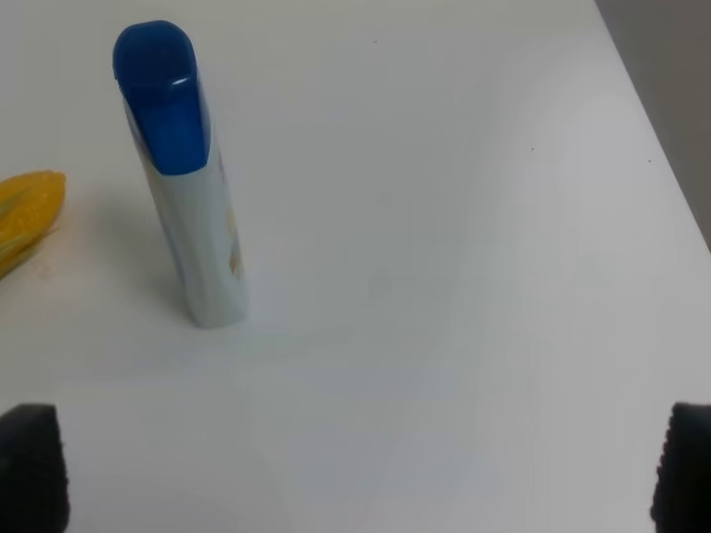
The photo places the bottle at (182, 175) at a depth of 32.1 centimeters.
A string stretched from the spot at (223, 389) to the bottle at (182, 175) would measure 13.0 centimeters.
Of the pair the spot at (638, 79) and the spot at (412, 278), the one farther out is the spot at (638, 79).
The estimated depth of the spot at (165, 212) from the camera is 34.6 centimeters.
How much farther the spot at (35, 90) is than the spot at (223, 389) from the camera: 13.5 centimeters.
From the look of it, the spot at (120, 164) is 49.6 centimeters from the camera.
